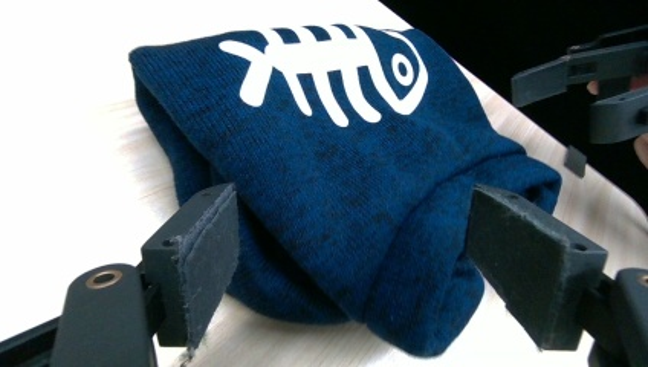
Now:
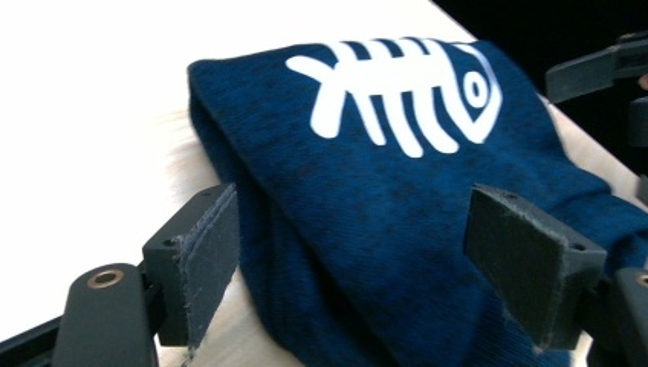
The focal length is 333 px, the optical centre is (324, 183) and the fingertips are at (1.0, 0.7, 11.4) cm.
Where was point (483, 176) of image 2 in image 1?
[404, 140]
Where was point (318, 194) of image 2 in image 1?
[245, 152]
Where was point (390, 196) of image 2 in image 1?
[315, 156]
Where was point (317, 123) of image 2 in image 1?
[245, 94]
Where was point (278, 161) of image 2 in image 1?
[209, 125]
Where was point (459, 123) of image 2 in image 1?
[387, 98]
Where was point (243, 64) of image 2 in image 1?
[179, 48]
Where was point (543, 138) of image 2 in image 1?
[467, 111]
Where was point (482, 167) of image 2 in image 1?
[403, 132]
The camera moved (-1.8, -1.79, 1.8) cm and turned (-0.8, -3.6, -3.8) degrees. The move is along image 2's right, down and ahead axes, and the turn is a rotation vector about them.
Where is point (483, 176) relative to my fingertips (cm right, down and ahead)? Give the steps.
Same point in image 1: (404, 140)
Lens distortion: small
With the camera's turn undone = (404, 140) rotated by (0.8, 3.6, 3.8) degrees = (430, 141)
Shift in x = 430 - 483 = -53 px
Pixels from centre = 430 - 324 = 106 px
Depth = (focal length * move right - pixels from centre * move ahead) / shift = (333 * (-1.8) - 106 * 1.8) / (-53) = (-599.4 - 190.8) / (-53) = -790.2 / (-53) = 14.9 cm
Right of the camera = (x - centre x) * depth / focal length = (483 - 324) * 14.9 / 333 = 7.1 cm
Down from the camera = (y - centre y) * depth / focal length = (176 - 183) * 14.9 / 333 = -0.3 cm
Offset = (right, down, depth) - fingertips = (7.1, -0.3, 14.9) - (1.0, 0.7, 11.4) = (6.1, -1.0, 3.5) cm
Between the fingers? no
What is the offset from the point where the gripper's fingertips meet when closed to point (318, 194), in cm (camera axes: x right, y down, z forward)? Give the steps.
Same point in image 1: (245, 152)
Lens distortion: small
With the camera's turn undone = (245, 152) rotated by (0.8, 3.6, 3.8) degrees = (269, 143)
Shift in y = 143 - 194 = -51 px
Pixels from centre = 143 - 183 = -40 px
Depth = (focal length * move down - pixels from centre * move ahead) / shift = (333 * (-1.79) - (-40) * 1.8) / (-51) = (-596.07 - (-72)) / (-51) = -524.07 / (-51) = 10.3 cm
Right of the camera = (x - centre x) * depth / focal length = (318 - 324) * 10.3 / 333 = -0.2 cm
Down from the camera = (y - centre y) * depth / focal length = (194 - 183) * 10.3 / 333 = 0.3 cm
Offset = (right, down, depth) - fingertips = (-0.2, 0.3, 10.3) - (1.0, 0.7, 11.4) = (-1.2, -0.4, -1.1) cm
Between the fingers? yes
